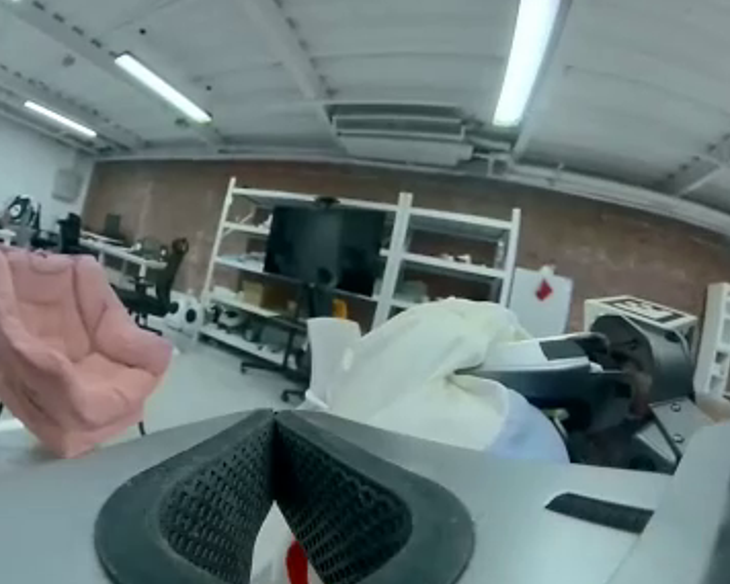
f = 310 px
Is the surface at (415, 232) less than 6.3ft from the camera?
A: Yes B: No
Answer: B
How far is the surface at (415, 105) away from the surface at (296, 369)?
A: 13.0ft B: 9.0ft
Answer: B
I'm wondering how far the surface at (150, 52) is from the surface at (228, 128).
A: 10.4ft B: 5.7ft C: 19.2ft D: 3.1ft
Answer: B
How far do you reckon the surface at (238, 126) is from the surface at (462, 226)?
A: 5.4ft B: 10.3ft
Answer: B
